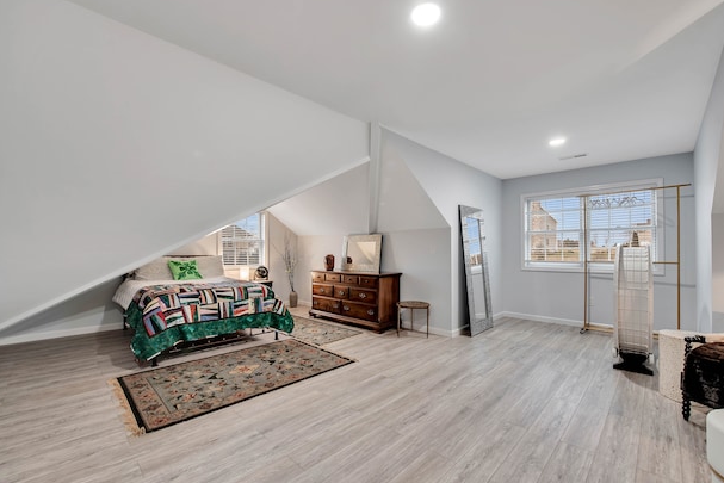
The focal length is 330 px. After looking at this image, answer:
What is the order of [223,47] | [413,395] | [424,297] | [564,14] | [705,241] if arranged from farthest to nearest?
[424,297] → [705,241] → [413,395] → [223,47] → [564,14]

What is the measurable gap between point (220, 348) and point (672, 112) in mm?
5563

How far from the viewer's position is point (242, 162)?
9.87 feet

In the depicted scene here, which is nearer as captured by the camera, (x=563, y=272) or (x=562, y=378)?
(x=562, y=378)

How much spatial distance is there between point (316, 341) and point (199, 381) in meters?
1.59

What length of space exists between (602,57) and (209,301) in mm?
4426

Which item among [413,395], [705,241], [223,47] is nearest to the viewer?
[223,47]

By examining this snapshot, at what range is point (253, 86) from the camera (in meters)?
2.73

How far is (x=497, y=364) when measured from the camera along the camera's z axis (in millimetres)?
3661

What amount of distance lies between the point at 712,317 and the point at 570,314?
2229mm

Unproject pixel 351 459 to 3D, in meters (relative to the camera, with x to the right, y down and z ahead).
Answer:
(-0.06, 1.35, 2.04)

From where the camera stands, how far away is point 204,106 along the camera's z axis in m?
2.54

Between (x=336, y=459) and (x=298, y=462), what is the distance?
0.76 feet

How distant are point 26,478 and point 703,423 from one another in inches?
175

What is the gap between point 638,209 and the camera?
15.6 feet

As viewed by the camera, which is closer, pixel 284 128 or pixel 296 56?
pixel 296 56

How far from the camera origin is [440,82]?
8.81 ft

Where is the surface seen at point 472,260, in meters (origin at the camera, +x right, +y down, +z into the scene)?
(1.75, 0.30, 5.15)

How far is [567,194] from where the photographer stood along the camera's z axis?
5.39 m

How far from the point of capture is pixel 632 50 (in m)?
2.19

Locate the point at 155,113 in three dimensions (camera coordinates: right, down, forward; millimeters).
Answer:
(-1463, -906, 2380)

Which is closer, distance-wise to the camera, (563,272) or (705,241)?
(705,241)

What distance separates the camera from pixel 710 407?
238 centimetres
